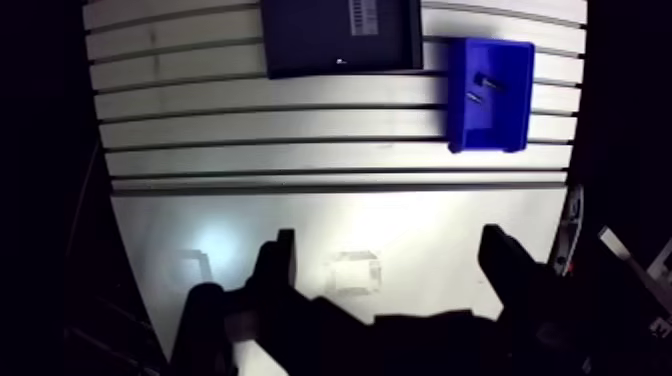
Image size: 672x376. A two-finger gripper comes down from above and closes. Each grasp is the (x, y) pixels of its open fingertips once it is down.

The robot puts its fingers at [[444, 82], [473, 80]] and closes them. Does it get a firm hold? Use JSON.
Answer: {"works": true}

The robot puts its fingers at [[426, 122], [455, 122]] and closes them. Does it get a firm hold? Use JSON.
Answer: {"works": false, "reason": "finger_hits_object"}

